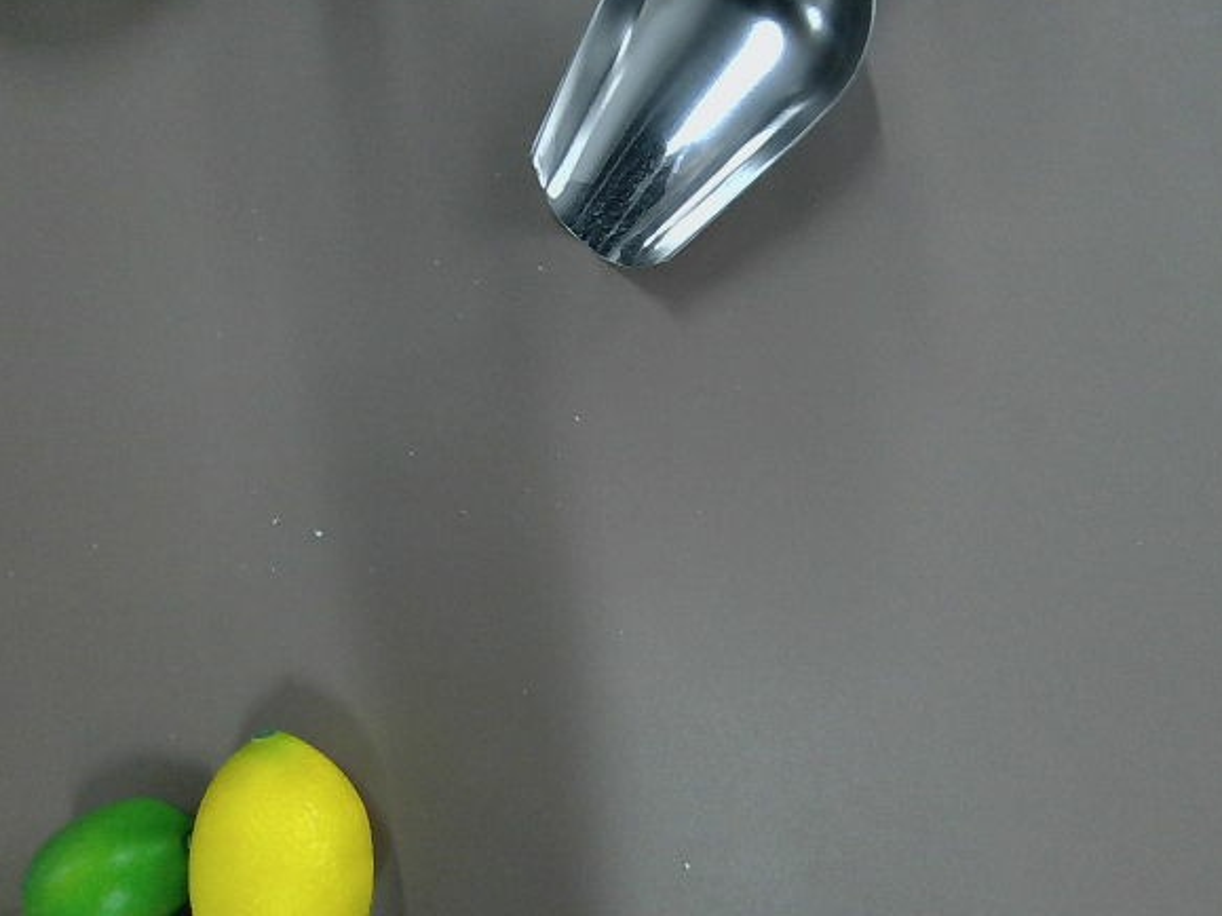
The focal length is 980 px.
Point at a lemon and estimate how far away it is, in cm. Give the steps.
Location: (279, 826)
Endpoints: (195, 824), (368, 824)
Size in the image = 368 - 195 = 173 px
Real size ≈ 6.2 cm
Distance = focal length × real size / size in the image = 980 × 6.2 / 173 = 35.1 cm
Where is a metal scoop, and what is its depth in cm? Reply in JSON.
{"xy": [724, 39], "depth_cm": 37.3}
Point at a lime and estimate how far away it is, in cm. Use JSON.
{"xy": [115, 862], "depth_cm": 36.9}
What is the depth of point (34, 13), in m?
0.433
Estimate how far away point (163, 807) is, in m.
0.391
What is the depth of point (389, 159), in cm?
41.2
